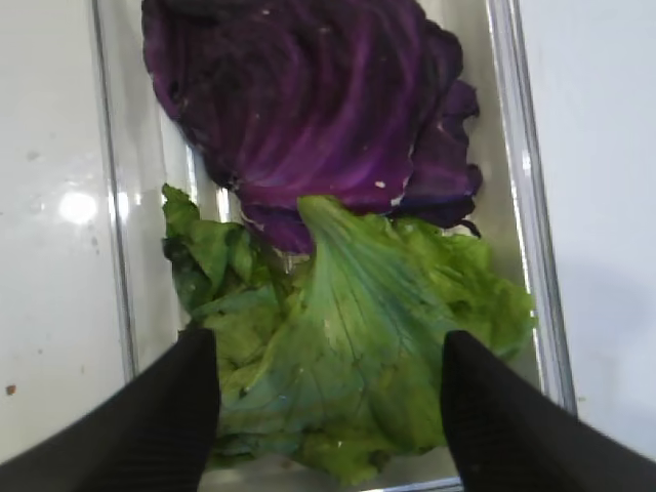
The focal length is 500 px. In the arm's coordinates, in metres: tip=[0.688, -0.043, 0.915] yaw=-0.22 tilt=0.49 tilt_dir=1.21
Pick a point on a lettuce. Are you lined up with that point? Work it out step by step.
Lettuce: at (358, 338)
Going straight down, the gripper lands at: (316, 342)
Gap right in the picture ≈ 0.014 m
Gap up in the picture ≈ 0.002 m
Picture right, in the arm's axes = (cos(yaw), sin(yaw)) = (cos(-0.22), sin(-0.22)) = (0.976, -0.218)
Picture up, in the arm's axes = (-sin(yaw), cos(yaw)) = (0.218, 0.976)
Move = gap right × picture right + gap up × picture up = 0.014 × (0.976, -0.218) + 0.002 × (0.218, 0.976) = (0.014, -0.001) m
New position = tip + move = (0.688, -0.043) + (0.014, -0.001) = (0.702, -0.044) m
Distance to move = √(0.014² + (-0.001)²) = 0.014 m
Lined up (within 0.02 m)? 0.014 < 0.02, so yes
